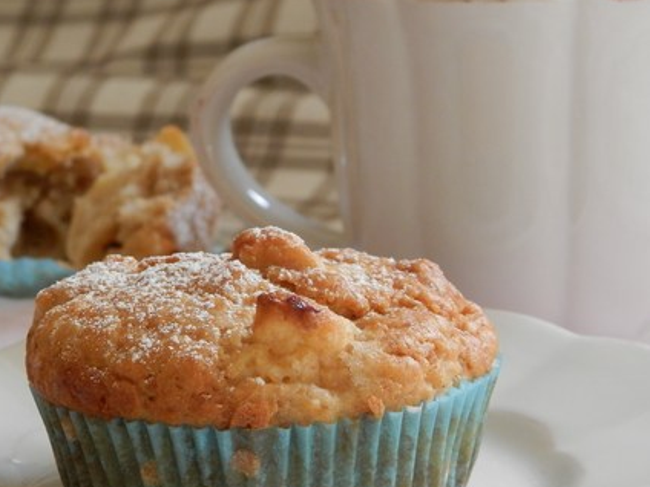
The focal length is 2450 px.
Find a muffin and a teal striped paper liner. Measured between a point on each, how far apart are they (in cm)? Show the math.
Muffin: at (261, 398), depth ≈ 37.2 cm
Teal striped paper liner: at (272, 478), depth ≈ 37.8 cm
Difference across the image ≈ 1.3 cm
Depth difference = 37.8 - 37.2 = 0.6 cm
Total distance = √(difference across the image² + depth difference²) = √(1.3² + 0.6²) = 1.4 cm
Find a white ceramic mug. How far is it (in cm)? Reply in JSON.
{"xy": [514, 112], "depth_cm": 48.1}
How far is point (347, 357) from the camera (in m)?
0.378
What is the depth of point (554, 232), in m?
0.489
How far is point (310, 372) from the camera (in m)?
0.376
